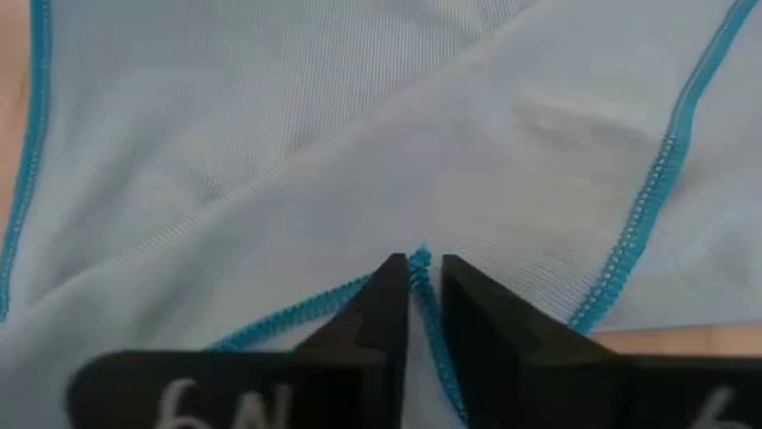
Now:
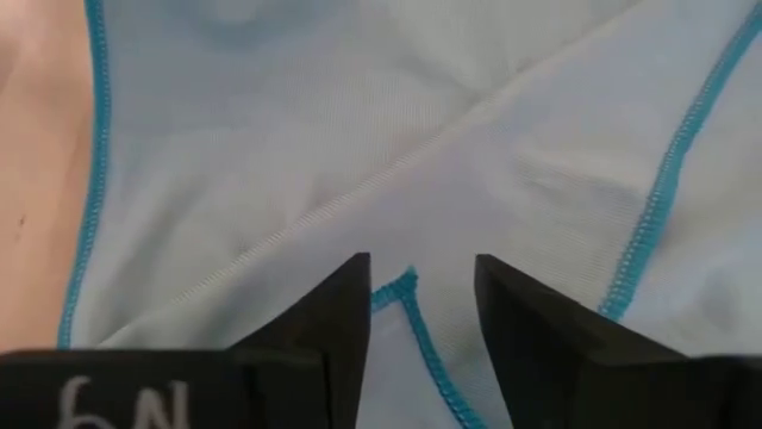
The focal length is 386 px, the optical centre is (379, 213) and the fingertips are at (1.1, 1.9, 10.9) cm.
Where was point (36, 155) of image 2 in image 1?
out of view
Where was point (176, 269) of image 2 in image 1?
[134, 219]
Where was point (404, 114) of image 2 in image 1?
[394, 56]
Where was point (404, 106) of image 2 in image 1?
[395, 48]
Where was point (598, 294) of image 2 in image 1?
[608, 243]
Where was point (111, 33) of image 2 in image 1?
out of view
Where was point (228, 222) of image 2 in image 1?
[194, 168]
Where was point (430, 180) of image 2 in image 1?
[423, 126]
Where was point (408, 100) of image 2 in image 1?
[400, 42]
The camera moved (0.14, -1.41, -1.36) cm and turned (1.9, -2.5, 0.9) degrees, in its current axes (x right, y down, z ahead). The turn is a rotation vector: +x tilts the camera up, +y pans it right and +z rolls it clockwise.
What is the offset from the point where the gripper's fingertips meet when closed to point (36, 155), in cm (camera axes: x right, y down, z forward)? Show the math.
In image 1: out of view, so can't triangulate
Depth by eye ≈ 17.7 cm
Right of the camera ≈ -16.0 cm
Down from the camera ≈ -2.7 cm
From the fingertips = (right, down, depth) − fingertips = (-16.0, -2.7, 17.7) − (1.1, 1.9, 10.9) = (-17.1, -4.6, 6.8) cm
Between the fingers? no
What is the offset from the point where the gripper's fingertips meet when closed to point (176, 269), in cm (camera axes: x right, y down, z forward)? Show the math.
In image 1: (134, 219)
Lens distortion: small
With the camera's turn undone = (134, 219) rotated by (-1.9, 2.5, -0.9) degrees = (157, 235)
Parallax in y = 235 − 269 = -34 px
Pixels from centre = 235 − 213 = 22 px
Depth = (focal length × move down − pixels from centre × move ahead) ÷ parallax = (386 × (-1.41) − 22 × (-1.36)) ÷ (-34) = (-544.26 − (-29.92)) ÷ (-34) = -514.34 ÷ (-34) = 15.1 cm
Right of the camera = (x − centre x) × depth ÷ focal length = (176 − 379) × 15.1 ÷ 386 = -7.9 cm
Down from the camera = (y − centre y) × depth ÷ focal length = (269 − 213) × 15.1 ÷ 386 = 2.2 cm
From the fingertips = (right, down, depth) − fingertips = (-7.9, 2.2, 15.1) − (1.1, 1.9, 10.9) = (-9.0, 0.3, 4.2) cm
Between the fingers? no
